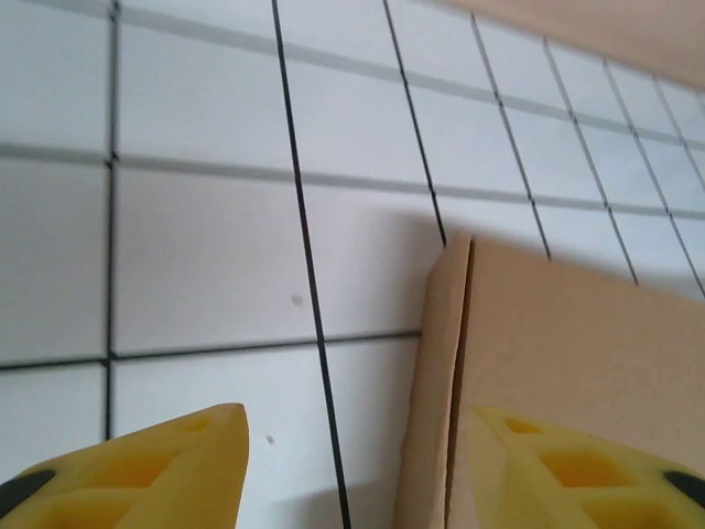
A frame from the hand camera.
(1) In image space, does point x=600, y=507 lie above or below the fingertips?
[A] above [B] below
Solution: [B] below
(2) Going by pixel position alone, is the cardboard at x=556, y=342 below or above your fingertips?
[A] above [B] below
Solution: [A] above
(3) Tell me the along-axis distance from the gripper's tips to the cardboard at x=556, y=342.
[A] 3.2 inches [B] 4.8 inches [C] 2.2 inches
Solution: [B] 4.8 inches
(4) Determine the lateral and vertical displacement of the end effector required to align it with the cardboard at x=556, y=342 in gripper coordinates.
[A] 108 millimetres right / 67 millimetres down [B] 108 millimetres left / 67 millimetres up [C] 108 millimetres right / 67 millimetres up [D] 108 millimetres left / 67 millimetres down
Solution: [A] 108 millimetres right / 67 millimetres down
